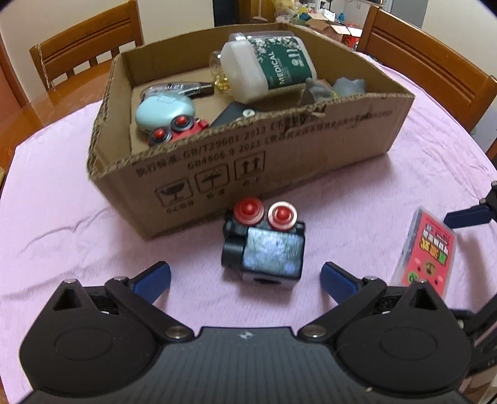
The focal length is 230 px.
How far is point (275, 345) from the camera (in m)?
0.054
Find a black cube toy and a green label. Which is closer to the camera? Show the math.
Black cube toy: pixel (263, 246), depth ~ 13.2 cm
Green label: pixel (280, 56), depth ~ 18.8 cm
Depths: 13.2 < 18.8
Answer: black cube toy
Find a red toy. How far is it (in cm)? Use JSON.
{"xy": [183, 126], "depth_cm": 16.5}
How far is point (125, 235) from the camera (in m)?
0.163
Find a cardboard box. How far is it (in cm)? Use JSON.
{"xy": [164, 188], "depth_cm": 12.5}
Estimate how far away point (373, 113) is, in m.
0.143
